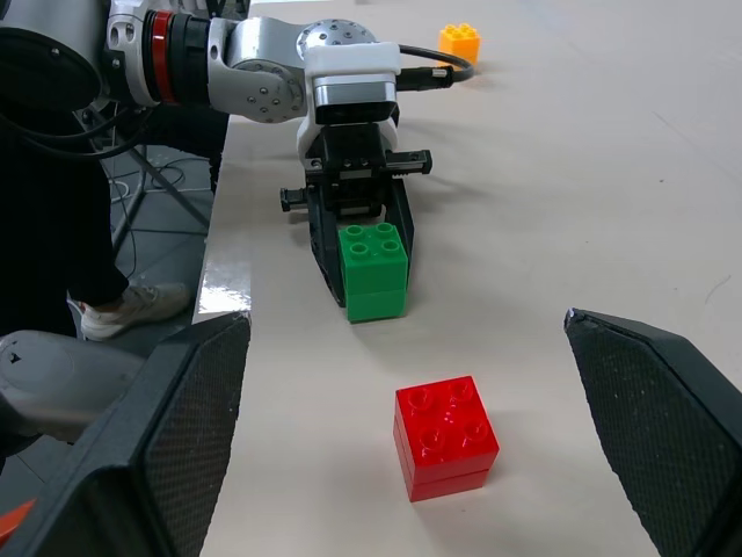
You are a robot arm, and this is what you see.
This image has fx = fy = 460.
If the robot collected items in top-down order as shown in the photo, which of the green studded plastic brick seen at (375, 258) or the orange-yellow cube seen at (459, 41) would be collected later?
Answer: the green studded plastic brick
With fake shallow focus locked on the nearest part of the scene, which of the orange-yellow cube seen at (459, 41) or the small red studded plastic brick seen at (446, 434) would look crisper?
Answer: the small red studded plastic brick
